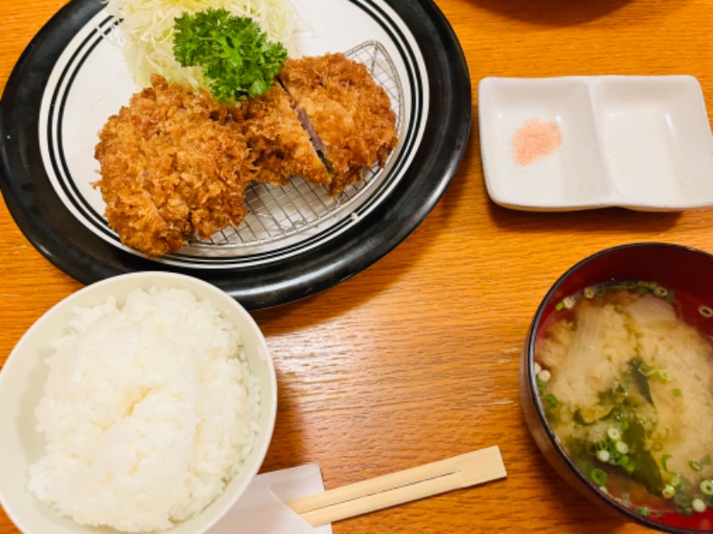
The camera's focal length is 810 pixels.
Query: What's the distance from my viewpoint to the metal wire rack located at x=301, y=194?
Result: approx. 0.451 m
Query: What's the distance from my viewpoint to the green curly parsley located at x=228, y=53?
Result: approx. 0.423 m
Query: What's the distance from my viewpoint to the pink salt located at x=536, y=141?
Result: approx. 0.463 m
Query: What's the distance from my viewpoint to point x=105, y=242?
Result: approx. 0.420 m
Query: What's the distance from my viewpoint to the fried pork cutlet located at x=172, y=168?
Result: approx. 0.412 m
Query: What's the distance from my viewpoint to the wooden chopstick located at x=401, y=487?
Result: approx. 0.375 m
